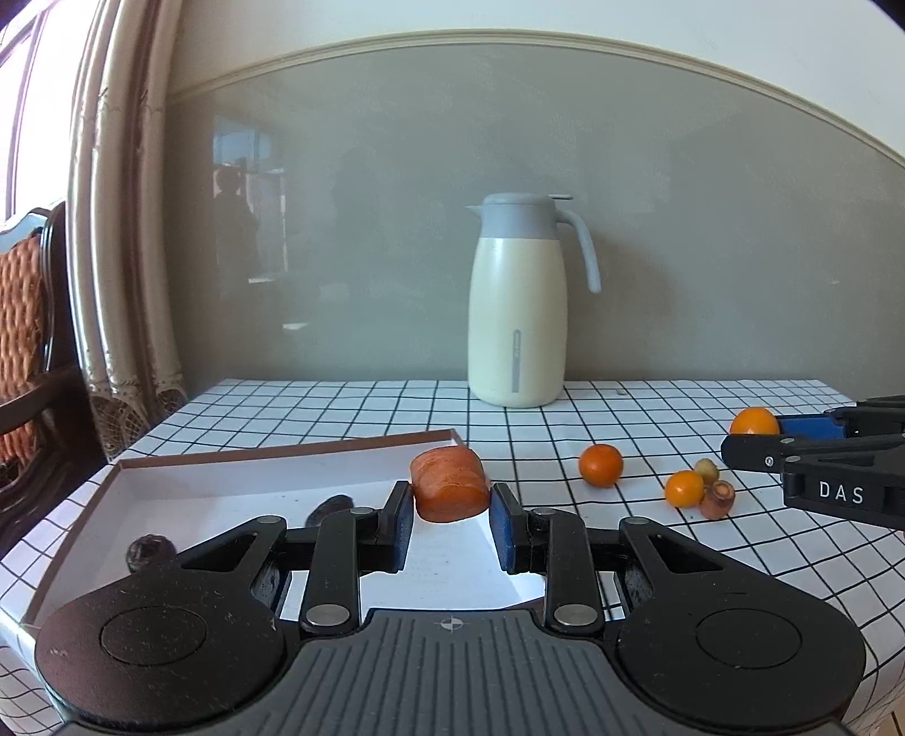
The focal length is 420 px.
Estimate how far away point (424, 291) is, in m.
0.643
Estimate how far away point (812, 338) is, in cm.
61.9
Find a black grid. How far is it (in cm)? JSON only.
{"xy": [664, 425], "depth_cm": 49.7}
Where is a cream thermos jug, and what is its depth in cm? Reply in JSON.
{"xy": [516, 302], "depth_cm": 50.8}
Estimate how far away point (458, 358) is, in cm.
67.4
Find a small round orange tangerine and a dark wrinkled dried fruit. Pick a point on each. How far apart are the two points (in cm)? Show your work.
Small round orange tangerine: at (601, 463), depth ≈ 36.6 cm
Dark wrinkled dried fruit: at (149, 550), depth ≈ 23.3 cm
Gap across the image ≈ 36.0 cm
Depth gap = 36.6 - 23.3 = 13.3 cm
Distance = √(gap across the image² + depth gap²) = √(36.0² + 13.3²) = 38.4 cm
